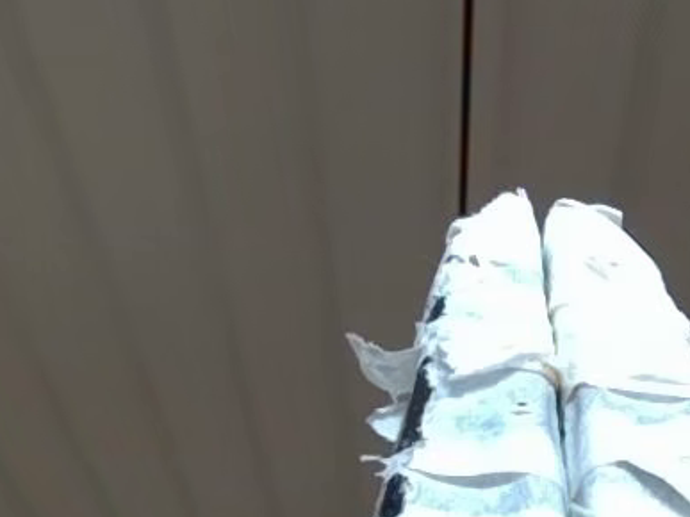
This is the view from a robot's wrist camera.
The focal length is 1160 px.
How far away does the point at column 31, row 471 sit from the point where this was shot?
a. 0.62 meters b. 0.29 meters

a

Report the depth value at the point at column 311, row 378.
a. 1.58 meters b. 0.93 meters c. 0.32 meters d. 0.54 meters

d

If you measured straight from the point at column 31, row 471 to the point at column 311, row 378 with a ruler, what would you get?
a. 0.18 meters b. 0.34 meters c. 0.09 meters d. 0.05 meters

a

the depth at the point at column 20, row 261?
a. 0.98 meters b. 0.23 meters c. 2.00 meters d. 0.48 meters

d

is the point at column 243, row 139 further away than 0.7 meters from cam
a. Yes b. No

b

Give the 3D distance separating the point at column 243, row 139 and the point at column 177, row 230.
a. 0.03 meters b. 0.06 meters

b

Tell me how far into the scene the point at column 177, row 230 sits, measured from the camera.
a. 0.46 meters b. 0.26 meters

a

